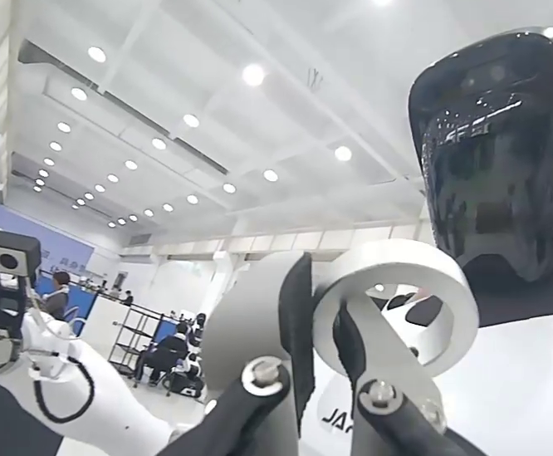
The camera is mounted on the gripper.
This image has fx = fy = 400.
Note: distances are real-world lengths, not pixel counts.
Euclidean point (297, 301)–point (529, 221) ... 1.0 feet
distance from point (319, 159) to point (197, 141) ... 8.1 feet
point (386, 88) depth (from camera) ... 19.1 feet
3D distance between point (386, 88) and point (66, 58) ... 18.1 feet
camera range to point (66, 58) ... 24.9 feet
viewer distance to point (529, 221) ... 1.1 feet
